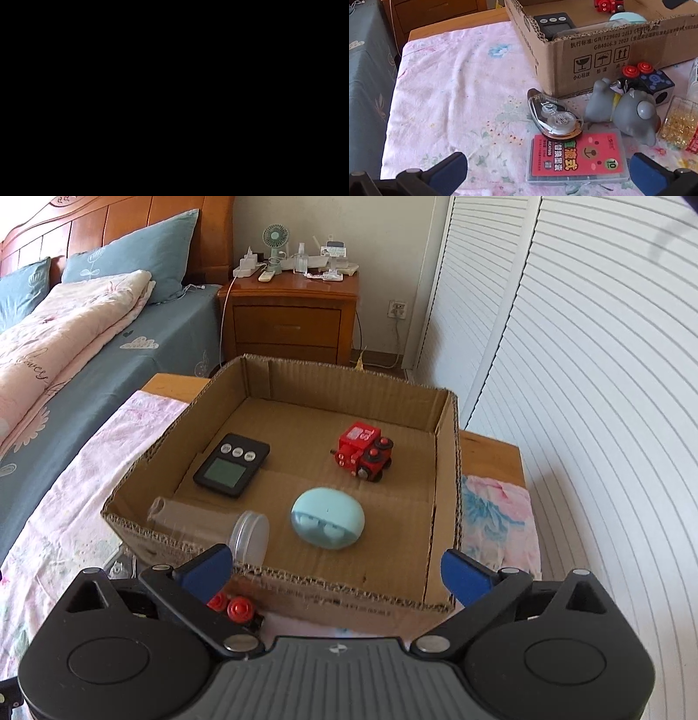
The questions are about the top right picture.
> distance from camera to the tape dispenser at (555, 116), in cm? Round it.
Approximately 24 cm.
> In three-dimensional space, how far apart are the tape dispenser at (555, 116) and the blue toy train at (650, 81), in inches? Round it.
Around 4 in.
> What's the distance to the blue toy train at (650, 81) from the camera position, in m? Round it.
Roughly 0.26 m.
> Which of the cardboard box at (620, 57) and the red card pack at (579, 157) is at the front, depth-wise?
That's the red card pack.
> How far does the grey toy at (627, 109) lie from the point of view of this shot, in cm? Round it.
Roughly 22 cm from the viewpoint.
